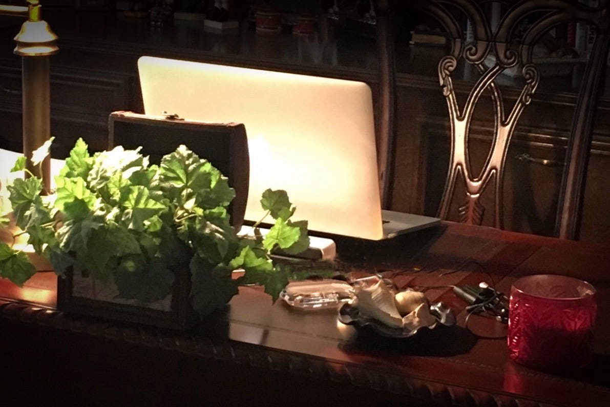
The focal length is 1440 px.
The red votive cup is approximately 0.1m in width.
